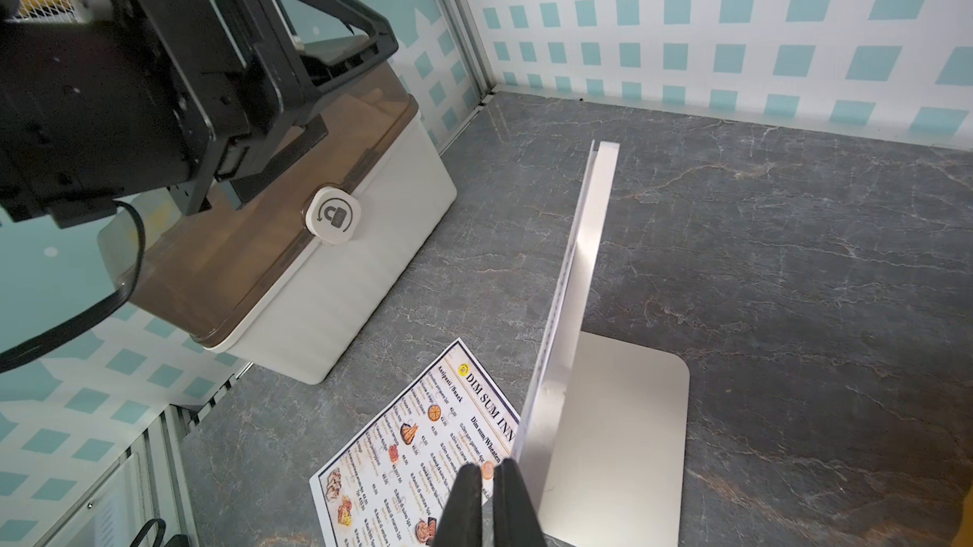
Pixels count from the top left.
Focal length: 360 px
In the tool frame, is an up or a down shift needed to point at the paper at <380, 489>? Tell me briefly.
The gripper should go down.

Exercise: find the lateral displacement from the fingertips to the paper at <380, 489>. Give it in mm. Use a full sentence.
The left-right offset of the paper at <380, 489> with respect to the end effector is 104 millimetres to the left.

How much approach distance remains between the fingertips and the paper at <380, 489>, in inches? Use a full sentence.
Along the tool axis, the paper at <380, 489> sits beyond the tool tip by 6.4 inches.

